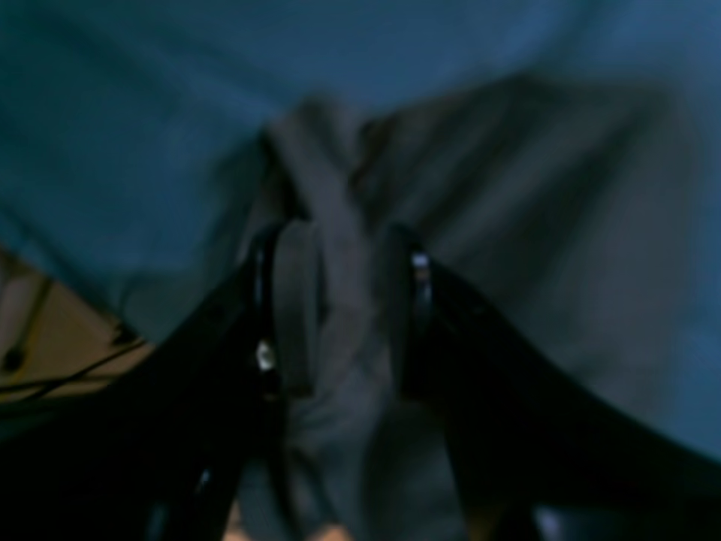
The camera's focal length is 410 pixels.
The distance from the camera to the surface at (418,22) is 22.9 cm.
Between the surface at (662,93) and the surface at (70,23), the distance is 36.9 cm.
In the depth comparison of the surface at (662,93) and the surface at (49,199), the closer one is the surface at (662,93).
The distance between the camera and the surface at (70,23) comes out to 28.2 cm.
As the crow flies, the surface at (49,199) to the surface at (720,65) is 38.9 cm.
